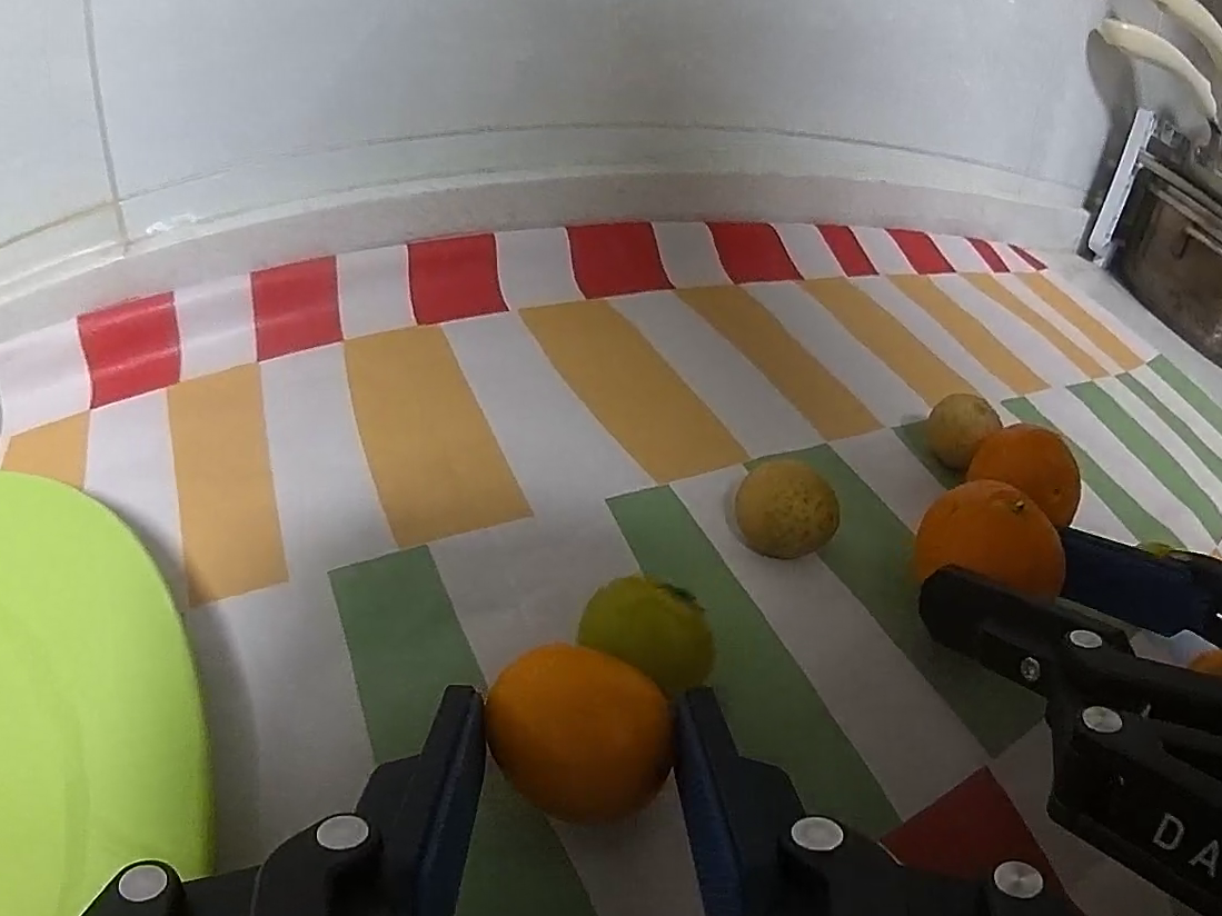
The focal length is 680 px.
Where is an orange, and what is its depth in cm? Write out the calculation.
Location: (576, 723)
Edge pixels: (504, 670), (656, 792)
Apparent size = √((656 − 504)² + (792 − 670)²) = 195 px
Actual size ≈ 3.3 cm
Distance = focal length × actual size ÷ apparent size = 680 × 3.3 ÷ 195 = 11.5 cm
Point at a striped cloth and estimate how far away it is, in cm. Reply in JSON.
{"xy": [385, 467], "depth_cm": 19.4}
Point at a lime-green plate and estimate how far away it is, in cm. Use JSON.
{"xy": [8, 598], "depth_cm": 13.3}
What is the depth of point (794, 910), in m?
0.066
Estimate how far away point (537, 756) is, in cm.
10.6
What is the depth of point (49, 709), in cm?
11.8
